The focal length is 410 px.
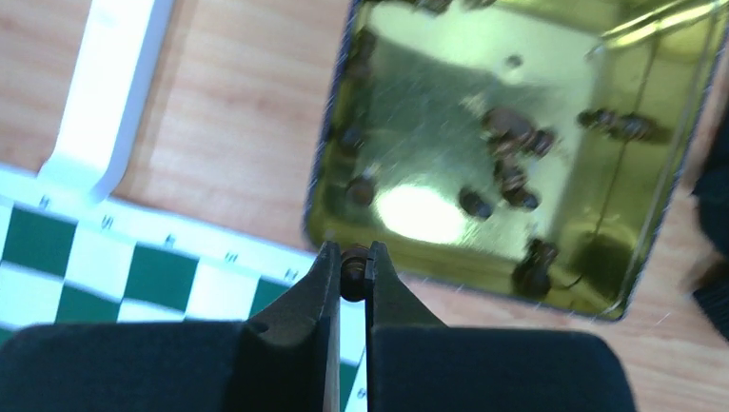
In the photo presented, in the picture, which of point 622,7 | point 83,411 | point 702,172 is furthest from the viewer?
point 702,172

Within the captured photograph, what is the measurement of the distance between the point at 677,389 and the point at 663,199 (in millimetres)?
154

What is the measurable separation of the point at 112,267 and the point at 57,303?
0.133 feet

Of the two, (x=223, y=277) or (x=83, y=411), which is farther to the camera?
(x=223, y=277)

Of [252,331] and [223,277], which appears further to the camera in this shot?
[223,277]

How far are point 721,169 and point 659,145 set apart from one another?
48 mm

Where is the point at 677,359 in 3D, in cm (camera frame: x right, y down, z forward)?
(20.5, 10.0, 26.1)

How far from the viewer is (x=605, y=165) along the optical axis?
240mm

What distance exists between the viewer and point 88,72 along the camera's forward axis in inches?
8.38

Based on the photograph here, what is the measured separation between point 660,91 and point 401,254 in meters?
0.170

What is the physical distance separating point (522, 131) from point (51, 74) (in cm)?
26.5

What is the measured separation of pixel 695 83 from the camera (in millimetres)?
194

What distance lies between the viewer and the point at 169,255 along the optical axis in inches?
9.66

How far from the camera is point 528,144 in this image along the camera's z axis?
8.81 inches

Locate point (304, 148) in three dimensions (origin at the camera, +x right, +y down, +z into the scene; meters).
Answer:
(-0.035, -0.033, 0.239)

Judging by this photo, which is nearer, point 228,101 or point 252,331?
point 252,331

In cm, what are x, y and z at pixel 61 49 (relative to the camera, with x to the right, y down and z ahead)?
(-16.9, -8.8, 23.0)

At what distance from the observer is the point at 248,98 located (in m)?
0.235

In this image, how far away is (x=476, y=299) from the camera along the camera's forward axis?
254 millimetres

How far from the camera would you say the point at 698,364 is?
262 millimetres

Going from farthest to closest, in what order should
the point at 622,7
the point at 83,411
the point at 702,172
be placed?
1. the point at 702,172
2. the point at 622,7
3. the point at 83,411

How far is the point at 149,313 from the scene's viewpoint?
25.0cm

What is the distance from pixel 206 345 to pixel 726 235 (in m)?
0.304
